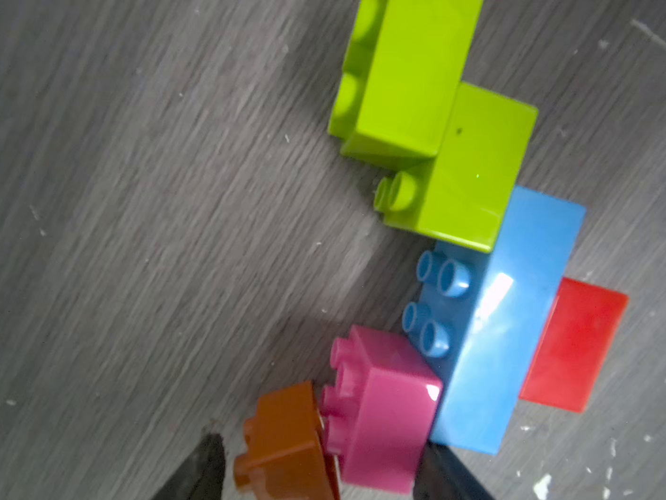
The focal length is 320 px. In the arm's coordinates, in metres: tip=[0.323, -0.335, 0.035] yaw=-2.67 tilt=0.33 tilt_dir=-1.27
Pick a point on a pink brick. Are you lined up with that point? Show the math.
Pink brick: pixel (380, 436)
Spot straight below the gripper: (312, 454)
Offset right in the image ≈ 0.016 m
Offset up in the image ≈ 0.018 m
Image right, in the arm's axes = (cos(yaw), sin(yaw)) = (cos(-2.67), sin(-2.67)) = (-0.891, -0.454)
Image up, in the arm's axes = (-sin(yaw), cos(yaw)) = (0.454, -0.891)
Move = offset right × image right + offset up × image up = 0.016 × (-0.891, -0.454) + 0.018 × (0.454, -0.891) = (-0.006, -0.023) m
Target = tip + move = (0.323, -0.335) + (-0.006, -0.023) = (0.317, -0.358) m
Distance to move = √((-0.006)² + (-0.023)²) = 0.024 m
Lined up (within 0.02 m)? 0.024 ≥ 0.02, so no
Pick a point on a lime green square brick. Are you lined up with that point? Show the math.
Lime green square brick: pixel (465, 202)
Spot straight below the gripper: (312, 454)
Offset right in the image ≈ 0.034 m
Offset up in the image ≈ 0.068 m
Image right, in the arm's axes = (cos(yaw), sin(yaw)) = (cos(-2.67), sin(-2.67)) = (-0.891, -0.454)
Image up, in the arm's axes = (-sin(yaw), cos(yaw)) = (0.454, -0.891)
Move = offset right × image right + offset up × image up = 0.034 × (-0.891, -0.454) + 0.068 × (0.454, -0.891) = (0.001, -0.076) m
Target = tip + move = (0.323, -0.335) + (0.001, -0.076) = (0.324, -0.411) m
Distance to move = √(0.001² + (-0.076)²) = 0.076 m
Lined up (within 0.02 m)? 0.076 ≥ 0.02, so no
